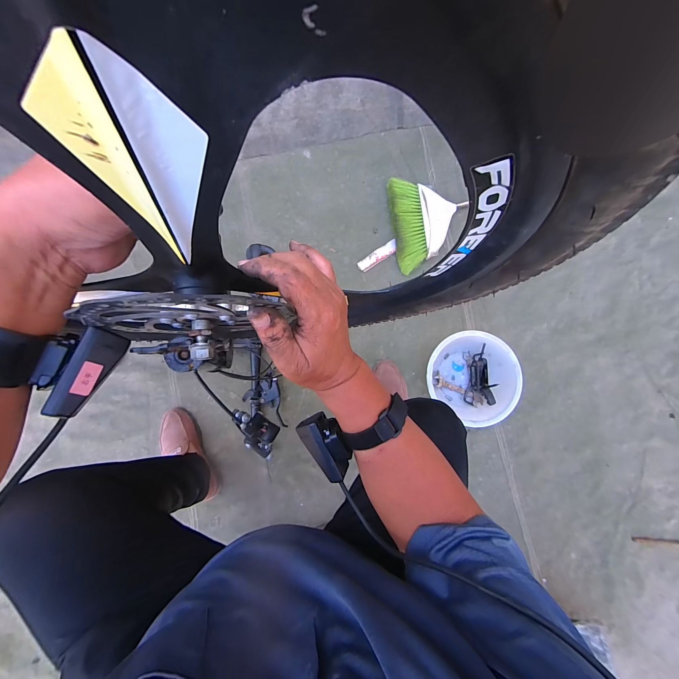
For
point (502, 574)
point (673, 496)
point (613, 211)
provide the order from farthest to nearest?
1. point (673, 496)
2. point (502, 574)
3. point (613, 211)

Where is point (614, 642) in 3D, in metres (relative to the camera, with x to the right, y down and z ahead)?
(0.693, 0.762, 0.725)

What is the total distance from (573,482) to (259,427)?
86.8cm

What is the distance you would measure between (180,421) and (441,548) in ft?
2.425

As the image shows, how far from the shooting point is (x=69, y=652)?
324mm

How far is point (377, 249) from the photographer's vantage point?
2.844ft

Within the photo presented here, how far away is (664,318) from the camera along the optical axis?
83.3 centimetres

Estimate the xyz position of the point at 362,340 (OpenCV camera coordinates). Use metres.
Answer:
(0.066, 0.003, 0.835)

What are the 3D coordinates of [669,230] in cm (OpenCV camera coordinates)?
(100.5, -33.2, 87.8)

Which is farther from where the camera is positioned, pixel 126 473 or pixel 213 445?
pixel 213 445

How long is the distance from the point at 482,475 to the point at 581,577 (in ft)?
1.140

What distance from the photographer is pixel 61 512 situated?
1.226 feet

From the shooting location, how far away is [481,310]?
842 mm

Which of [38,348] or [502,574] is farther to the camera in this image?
[502,574]

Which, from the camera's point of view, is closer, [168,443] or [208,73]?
[208,73]

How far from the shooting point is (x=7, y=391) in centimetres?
18.7

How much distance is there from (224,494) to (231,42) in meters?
0.925

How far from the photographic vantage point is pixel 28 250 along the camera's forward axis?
176 millimetres

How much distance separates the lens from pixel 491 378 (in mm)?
802

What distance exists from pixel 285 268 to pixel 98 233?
0.398ft

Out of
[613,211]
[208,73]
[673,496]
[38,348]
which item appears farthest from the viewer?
[673,496]

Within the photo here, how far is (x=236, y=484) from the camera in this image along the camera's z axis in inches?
31.25

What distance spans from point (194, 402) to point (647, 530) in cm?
125.5
